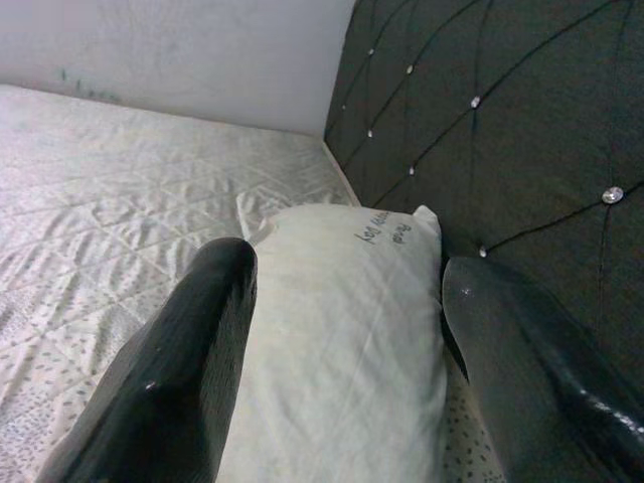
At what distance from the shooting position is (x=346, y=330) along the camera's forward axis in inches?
16.03

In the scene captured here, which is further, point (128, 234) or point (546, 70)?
point (128, 234)

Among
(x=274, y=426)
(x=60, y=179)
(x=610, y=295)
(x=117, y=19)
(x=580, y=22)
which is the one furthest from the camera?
(x=117, y=19)

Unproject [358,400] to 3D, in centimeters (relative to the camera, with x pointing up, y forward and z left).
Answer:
(-13.6, 34.9, -2.7)

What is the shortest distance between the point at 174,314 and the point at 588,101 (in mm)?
528

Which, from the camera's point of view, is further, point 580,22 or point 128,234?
point 128,234

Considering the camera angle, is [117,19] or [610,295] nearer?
[610,295]

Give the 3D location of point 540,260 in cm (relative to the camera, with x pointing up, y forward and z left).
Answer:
(-2.4, 49.6, -25.8)

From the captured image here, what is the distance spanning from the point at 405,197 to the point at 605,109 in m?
0.41

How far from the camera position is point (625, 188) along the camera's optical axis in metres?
0.41

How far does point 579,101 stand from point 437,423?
0.39 metres

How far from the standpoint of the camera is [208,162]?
3.365 feet

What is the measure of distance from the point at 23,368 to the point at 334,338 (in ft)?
1.17

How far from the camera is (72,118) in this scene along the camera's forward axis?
1069 mm

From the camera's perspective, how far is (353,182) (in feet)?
3.53

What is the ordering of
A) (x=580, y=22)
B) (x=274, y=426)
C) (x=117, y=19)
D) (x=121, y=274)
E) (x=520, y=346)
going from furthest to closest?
1. (x=117, y=19)
2. (x=121, y=274)
3. (x=580, y=22)
4. (x=274, y=426)
5. (x=520, y=346)

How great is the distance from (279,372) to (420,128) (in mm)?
582

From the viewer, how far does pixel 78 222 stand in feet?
2.32

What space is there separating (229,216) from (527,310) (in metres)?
0.80

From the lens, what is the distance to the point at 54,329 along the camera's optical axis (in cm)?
51.3

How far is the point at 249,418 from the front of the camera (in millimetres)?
329

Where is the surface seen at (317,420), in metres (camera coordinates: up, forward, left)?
(-0.145, 0.331, 0.008)

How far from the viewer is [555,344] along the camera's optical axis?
0.07m
